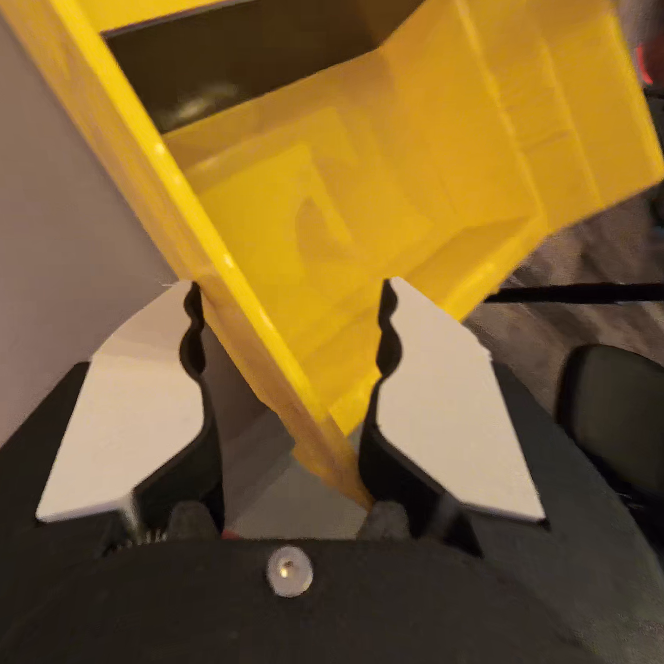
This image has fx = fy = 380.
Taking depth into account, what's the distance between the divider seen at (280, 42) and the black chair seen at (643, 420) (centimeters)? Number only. 30.0
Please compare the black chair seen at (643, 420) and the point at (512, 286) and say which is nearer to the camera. black chair seen at (643, 420)
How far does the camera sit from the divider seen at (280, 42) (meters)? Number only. 0.142
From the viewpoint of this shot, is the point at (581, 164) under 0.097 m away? No.
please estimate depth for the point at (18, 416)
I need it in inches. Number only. 5.3
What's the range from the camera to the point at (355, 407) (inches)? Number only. 6.3
